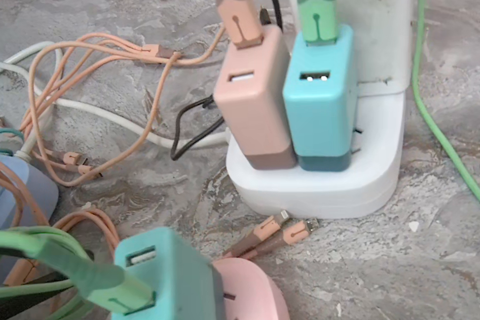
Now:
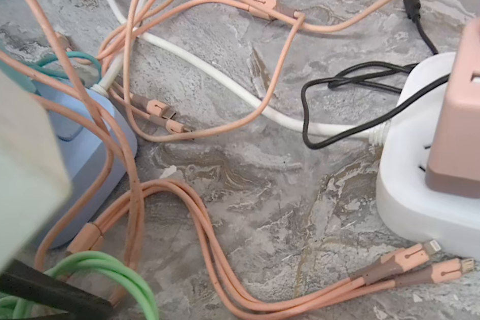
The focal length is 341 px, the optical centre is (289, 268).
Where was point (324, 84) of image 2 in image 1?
[199, 105]
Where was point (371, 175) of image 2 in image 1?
hidden
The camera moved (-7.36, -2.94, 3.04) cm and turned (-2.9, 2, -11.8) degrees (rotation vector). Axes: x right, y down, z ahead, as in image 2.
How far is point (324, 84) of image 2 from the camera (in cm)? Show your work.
In image 1: (199, 105)
Lens distortion: small, but non-square pixels can throw off triangulation
Depth by eye ≈ 23.0 cm
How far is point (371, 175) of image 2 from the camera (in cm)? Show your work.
In image 1: hidden, so can't triangulate
Depth by eye ≈ 19.8 cm
